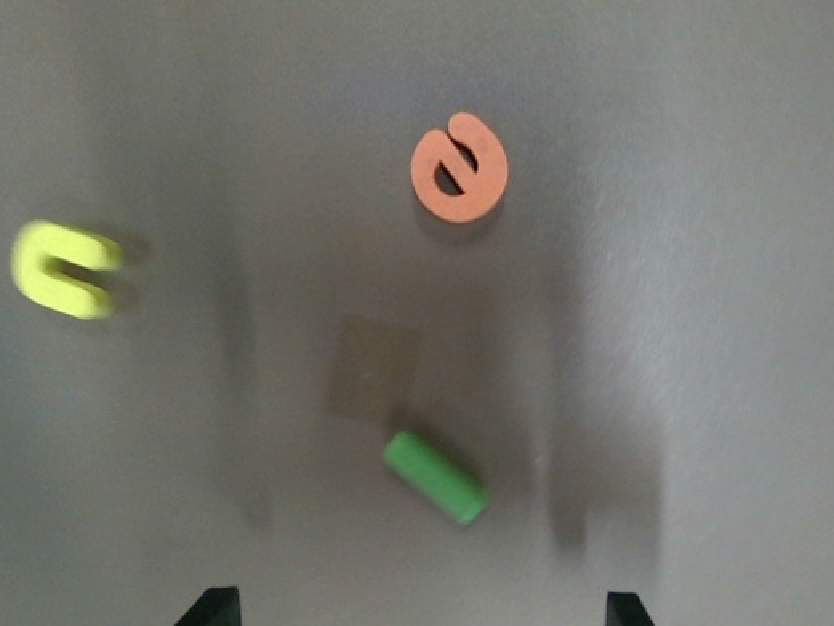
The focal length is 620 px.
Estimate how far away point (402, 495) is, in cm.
18.6
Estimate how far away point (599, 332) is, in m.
0.17
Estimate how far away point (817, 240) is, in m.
0.17
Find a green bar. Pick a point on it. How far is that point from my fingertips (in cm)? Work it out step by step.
Where the fingertips would meet: pixel (429, 606), depth ≈ 16.4 cm
Green bar: pixel (460, 497), depth ≈ 17.7 cm
Ahead = object depth - fingertip depth = 17.7 - 16.4 = 1.3 cm
Right of the fingertips ≈ 0.8 cm
Down from the fingertips ≈ -2.6 cm
Total distance = sqrt(ahead^2 + right^2 + down^2) = sqrt(1.3^2 + 0.8^2 + (-2.6)^2) = 3.0 cm
